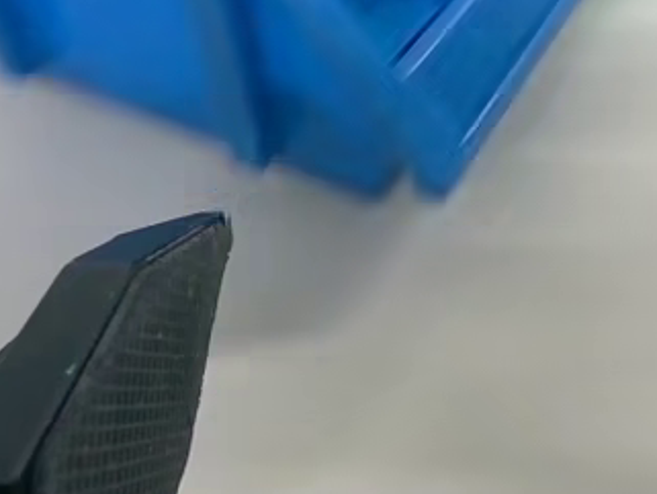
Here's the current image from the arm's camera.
Between the spot at column 332, row 189 and the spot at column 115, row 423, the one closer to the camera is the spot at column 115, row 423.
The photo places the spot at column 52, row 316 at a depth of 7.4 cm.
The range from the camera to the spot at column 240, row 197 is 21.3 cm.
Measured from the camera, the farther of the spot at column 303, row 140 and the spot at column 179, row 458 is the spot at column 303, row 140.
Relative to the camera, the spot at column 62, row 320 sits at a depth of 7.3 cm.
Straight-line distance, the spot at column 303, row 140 to the spot at column 115, row 423: 14.2 cm.
